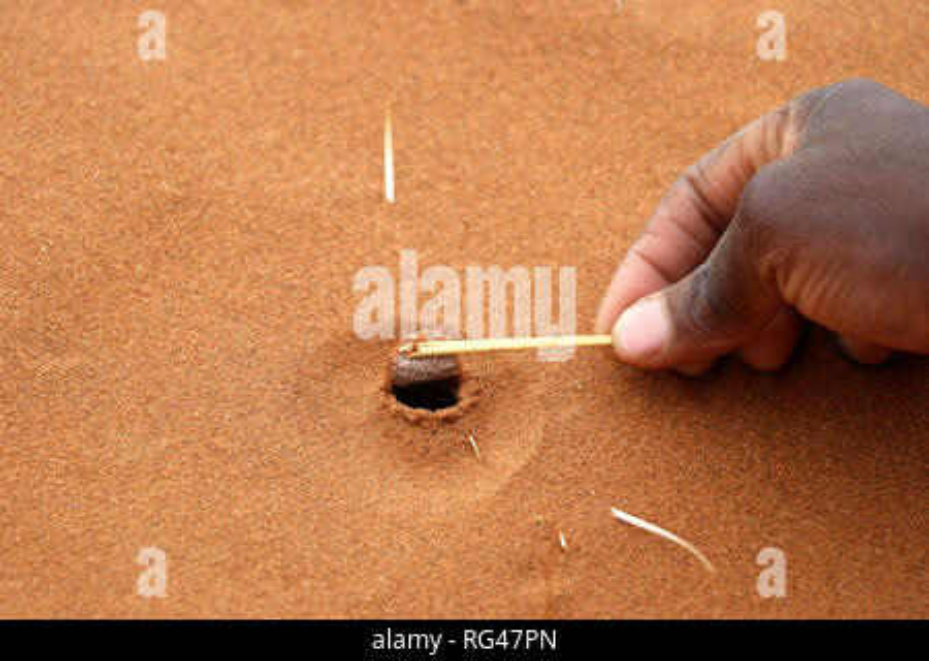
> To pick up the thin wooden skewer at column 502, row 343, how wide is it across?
approx. 3 mm
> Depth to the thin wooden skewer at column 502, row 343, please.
approx. 352 mm
